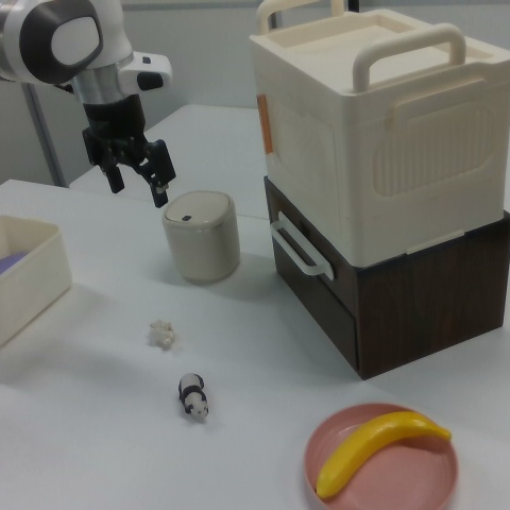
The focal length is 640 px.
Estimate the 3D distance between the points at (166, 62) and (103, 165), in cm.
19.0
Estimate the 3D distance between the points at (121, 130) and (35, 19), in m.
0.196
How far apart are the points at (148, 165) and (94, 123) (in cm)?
9.2
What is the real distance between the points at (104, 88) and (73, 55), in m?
0.089
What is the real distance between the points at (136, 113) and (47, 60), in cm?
17.3
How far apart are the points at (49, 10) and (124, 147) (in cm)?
22.9
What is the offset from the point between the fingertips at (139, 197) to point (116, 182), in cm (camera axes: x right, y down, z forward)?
-3.8, -2.4, 1.3
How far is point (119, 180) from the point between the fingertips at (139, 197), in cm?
4.7
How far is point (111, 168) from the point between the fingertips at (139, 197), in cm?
6.0
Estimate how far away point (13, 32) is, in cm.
69.3
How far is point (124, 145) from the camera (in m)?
0.891
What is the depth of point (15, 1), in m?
0.710
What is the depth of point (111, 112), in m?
0.840
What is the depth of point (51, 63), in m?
0.711
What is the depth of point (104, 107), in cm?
84.6
